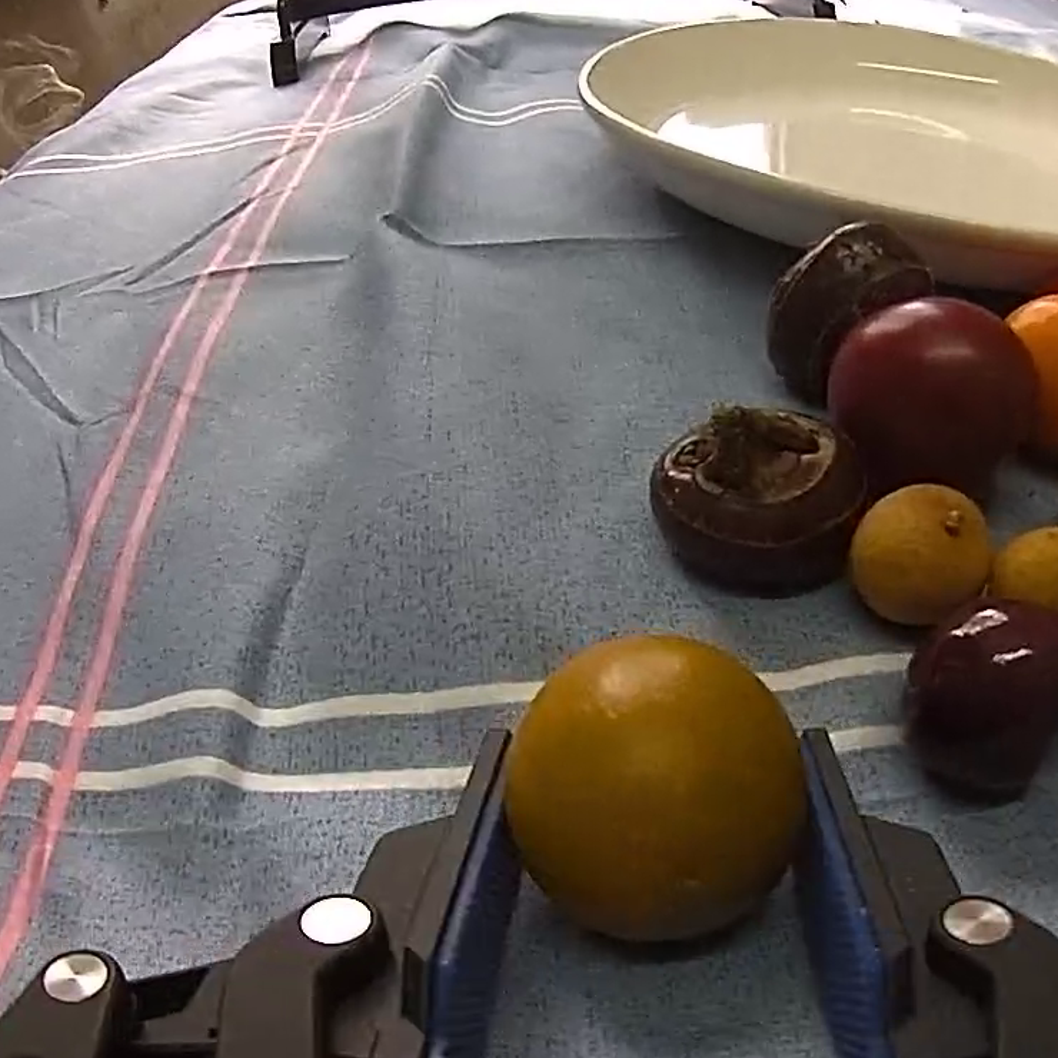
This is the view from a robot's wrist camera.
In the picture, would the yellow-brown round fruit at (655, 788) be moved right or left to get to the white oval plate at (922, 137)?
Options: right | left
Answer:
right
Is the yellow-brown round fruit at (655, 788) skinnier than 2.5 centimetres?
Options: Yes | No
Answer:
No
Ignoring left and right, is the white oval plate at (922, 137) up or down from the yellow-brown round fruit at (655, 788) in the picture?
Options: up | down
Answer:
up
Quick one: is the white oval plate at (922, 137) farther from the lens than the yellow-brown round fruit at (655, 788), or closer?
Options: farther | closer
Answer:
farther
